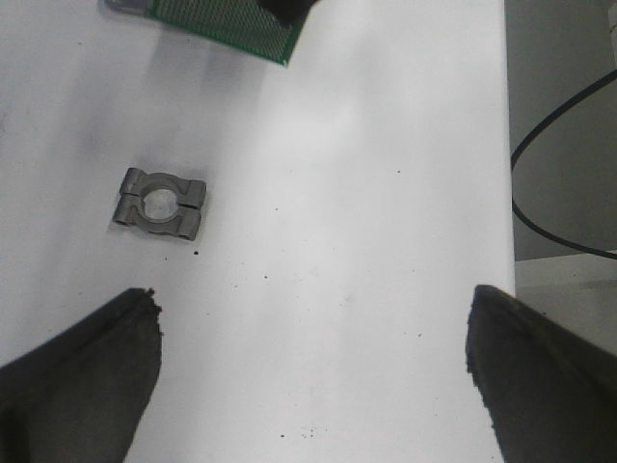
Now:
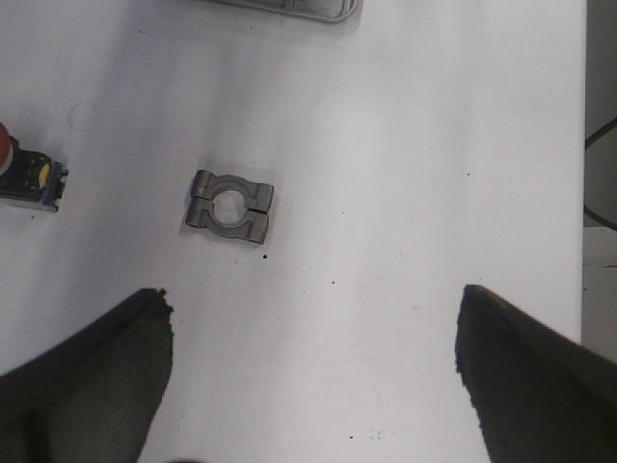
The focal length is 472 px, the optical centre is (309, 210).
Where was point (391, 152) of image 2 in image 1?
[324, 152]
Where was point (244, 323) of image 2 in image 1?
[171, 320]
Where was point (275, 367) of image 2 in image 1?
[202, 365]
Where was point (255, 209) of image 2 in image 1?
[186, 204]
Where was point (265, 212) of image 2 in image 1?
[196, 208]
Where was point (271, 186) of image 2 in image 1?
[202, 182]
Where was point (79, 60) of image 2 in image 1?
[16, 69]
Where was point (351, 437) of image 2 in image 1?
[282, 436]
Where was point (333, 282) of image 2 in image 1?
[265, 276]
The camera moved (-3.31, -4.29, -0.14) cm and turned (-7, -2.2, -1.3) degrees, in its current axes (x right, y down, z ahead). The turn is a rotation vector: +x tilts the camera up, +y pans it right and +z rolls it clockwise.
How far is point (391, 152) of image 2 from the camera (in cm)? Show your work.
Same point in image 1: (324, 152)
Lens distortion: small
Corrected for the turn = (324, 152) rotated by (7, 2.2, 1.3) degrees = (345, 93)
Shift in y = 93 - 152 = -59 px
Pixels from centre = 93 - 210 = -117 px
Depth = (focal length * move down - pixels from centre * move ahead) / shift = (472 * (-4.29) - (-117) * (-0.14)) / (-59) = (-2024.88 - 16.38) / (-59) = -2041.26 / (-59) = 34.6 cm
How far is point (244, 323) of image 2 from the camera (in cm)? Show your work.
Same point in image 1: (171, 320)
Lens distortion: small
Corrected for the turn = (171, 320) rotated by (7, 2.2, 1.3) degrees = (191, 257)
Shift in y = 257 - 323 = -66 px
Pixels from centre = 257 - 210 = 47 px
Depth = (focal length * move down - pixels from centre * move ahead) / shift = (472 * (-4.29) - 47 * (-0.14)) / (-66) = (-2024.88 - (-6.58)) / (-66) = -2018.3 / (-66) = 30.6 cm
